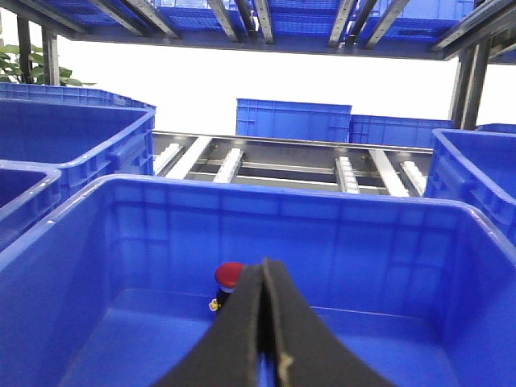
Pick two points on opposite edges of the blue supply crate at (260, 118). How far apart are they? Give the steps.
Physical span ≈ 36.1 cm
Edges: (237, 117), (349, 123)
Apparent span = √((349 - 237)² + (123 - 117)²) = 112 px
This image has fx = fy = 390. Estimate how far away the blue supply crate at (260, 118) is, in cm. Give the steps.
Distance = focal length × physical span / apparent span = 390 × 36.1 / 112 = 125.7 cm
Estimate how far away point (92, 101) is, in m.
1.332
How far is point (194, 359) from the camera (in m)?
0.070
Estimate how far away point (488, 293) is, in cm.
36.2
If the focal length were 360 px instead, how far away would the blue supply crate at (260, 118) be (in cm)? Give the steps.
Distance = focal length × physical span / apparent span = 360 × 36.1 / 112 = 116.0 cm
